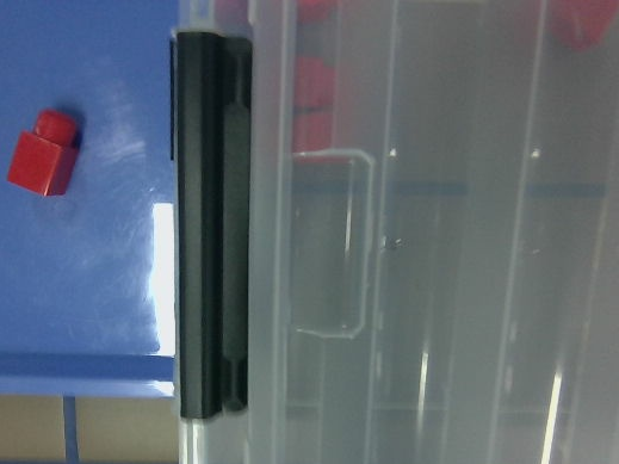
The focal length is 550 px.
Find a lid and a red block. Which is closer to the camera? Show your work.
Lid: at (20, 291), depth: about 43.4 cm
Red block: at (44, 158), depth: about 38.4 cm
Comparison: 38.4 < 43.4
Closer to the camera: red block
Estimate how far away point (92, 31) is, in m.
0.395
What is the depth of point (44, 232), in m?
0.424
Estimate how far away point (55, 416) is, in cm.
45.6
